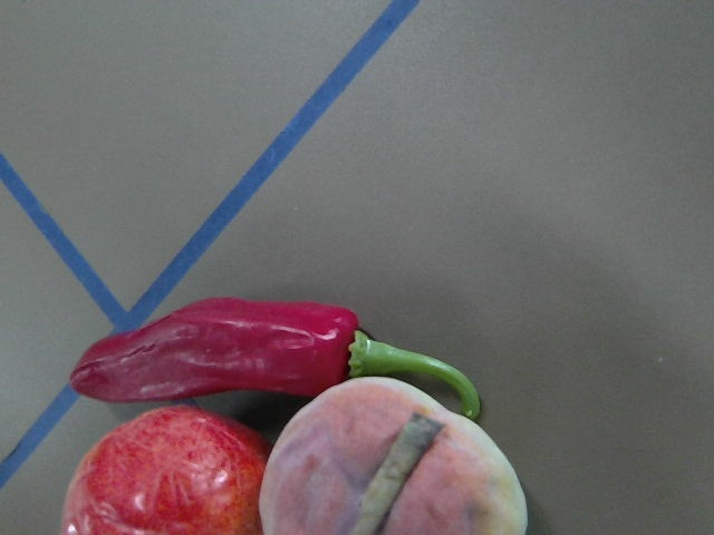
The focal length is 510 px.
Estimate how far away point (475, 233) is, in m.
0.203
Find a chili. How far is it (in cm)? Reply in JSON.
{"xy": [219, 344], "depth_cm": 19.1}
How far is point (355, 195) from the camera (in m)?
0.219
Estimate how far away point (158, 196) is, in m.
0.250
